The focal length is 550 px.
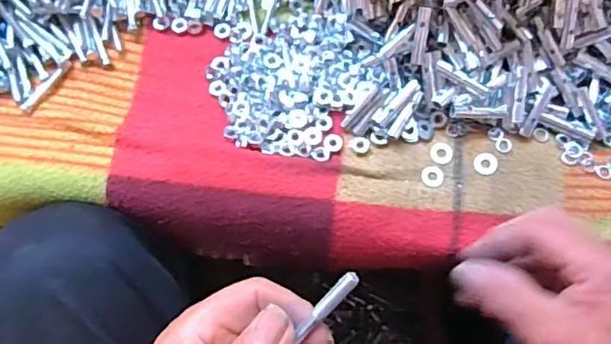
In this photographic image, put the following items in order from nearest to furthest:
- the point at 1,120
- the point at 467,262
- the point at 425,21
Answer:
the point at 467,262, the point at 425,21, the point at 1,120

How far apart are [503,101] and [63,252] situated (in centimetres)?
35.3

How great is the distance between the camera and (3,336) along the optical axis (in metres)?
0.368

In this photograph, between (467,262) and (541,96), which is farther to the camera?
(541,96)

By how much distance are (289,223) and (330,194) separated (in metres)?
0.042

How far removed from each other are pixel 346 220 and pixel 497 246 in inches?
5.18

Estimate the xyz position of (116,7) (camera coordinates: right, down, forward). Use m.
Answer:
(-0.163, -0.143, 0.478)

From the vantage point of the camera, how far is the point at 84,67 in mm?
477

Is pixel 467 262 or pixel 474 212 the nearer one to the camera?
pixel 467 262

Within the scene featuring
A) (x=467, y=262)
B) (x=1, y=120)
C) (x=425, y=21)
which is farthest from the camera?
(x=1, y=120)

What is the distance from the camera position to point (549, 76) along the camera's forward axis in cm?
44.1

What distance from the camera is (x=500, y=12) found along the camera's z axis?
16.74 inches

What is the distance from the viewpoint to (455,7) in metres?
0.417

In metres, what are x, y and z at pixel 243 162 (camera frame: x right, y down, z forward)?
(-0.048, -0.007, 0.431)

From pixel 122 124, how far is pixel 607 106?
0.392 m

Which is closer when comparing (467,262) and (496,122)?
(467,262)

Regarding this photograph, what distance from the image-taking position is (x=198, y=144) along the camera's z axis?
0.441 metres

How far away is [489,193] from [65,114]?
0.351 meters

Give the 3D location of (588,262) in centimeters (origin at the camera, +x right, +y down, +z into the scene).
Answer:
(15.3, 4.9, 29.7)

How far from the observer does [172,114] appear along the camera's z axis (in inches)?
18.22

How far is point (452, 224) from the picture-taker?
0.426 metres

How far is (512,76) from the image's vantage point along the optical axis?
431 mm

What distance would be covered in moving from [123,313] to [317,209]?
0.520ft
